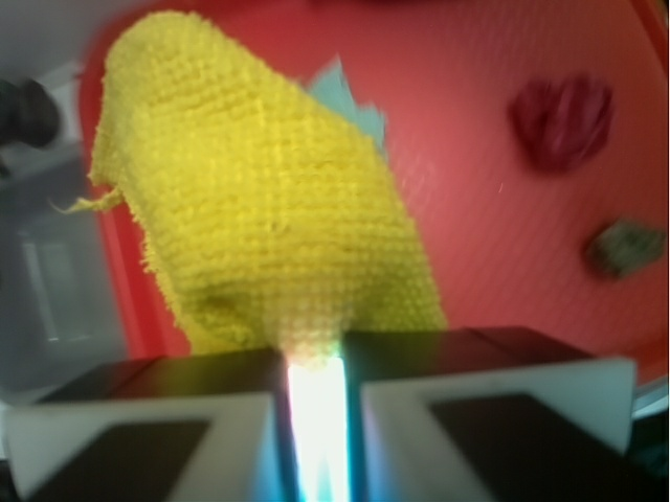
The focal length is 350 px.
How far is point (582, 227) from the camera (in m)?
0.191
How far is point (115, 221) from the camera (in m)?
0.210
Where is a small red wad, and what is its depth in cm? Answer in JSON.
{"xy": [563, 120], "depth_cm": 15.7}
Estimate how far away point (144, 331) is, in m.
0.211
